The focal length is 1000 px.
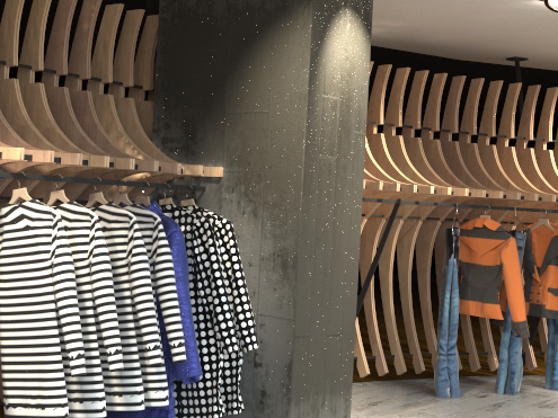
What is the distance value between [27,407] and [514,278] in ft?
13.9

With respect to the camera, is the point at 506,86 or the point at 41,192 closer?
the point at 41,192

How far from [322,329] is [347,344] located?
0.97 feet

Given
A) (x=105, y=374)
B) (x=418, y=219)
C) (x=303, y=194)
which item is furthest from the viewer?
(x=418, y=219)

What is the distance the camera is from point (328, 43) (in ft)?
18.1

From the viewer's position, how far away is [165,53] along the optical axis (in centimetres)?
597

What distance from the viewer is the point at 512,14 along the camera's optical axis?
709 cm

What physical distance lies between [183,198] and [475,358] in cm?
359

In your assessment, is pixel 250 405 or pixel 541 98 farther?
pixel 541 98

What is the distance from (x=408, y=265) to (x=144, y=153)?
3.16 meters

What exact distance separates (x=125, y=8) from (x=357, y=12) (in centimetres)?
298

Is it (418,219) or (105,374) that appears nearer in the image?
(105,374)

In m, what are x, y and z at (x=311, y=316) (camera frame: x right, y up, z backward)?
(0.18, -0.59, -5.51)

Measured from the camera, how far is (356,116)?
5.79 m

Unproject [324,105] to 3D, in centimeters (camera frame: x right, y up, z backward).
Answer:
(24, 57, -551)

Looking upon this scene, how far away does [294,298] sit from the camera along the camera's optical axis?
5380 millimetres

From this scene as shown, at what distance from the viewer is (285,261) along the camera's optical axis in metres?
5.42

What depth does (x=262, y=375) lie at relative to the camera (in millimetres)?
5490

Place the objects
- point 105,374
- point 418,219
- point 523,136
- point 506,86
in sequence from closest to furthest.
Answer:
point 105,374 < point 418,219 < point 523,136 < point 506,86

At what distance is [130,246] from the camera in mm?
4864

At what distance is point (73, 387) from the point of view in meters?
4.69

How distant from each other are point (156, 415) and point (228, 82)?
189 centimetres

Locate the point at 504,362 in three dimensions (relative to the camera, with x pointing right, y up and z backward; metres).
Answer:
(1.72, -1.17, -7.84)
